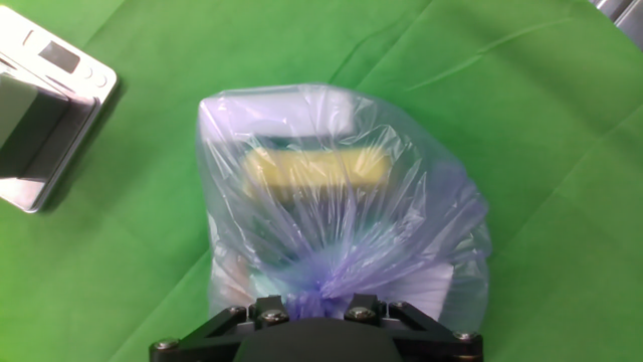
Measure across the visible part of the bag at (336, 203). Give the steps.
Physical size ≈ 18.3 cm
Opposite edges: (205, 195), (486, 214)
Size in pixels = sqrt((486 - 205)^2 + (214 - 195)^2) = 282 px
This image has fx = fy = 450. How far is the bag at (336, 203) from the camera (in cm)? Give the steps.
Distance from the camera = focal length * physical size / size in pixels = 450 * 18.3 / 282 = 29.2 cm
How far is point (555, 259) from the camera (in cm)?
38.0
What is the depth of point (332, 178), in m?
0.272
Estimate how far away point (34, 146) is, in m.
0.330
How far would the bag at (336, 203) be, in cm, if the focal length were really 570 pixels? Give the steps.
Distance from the camera = focal length * physical size / size in pixels = 570 * 18.3 / 282 = 37.0 cm
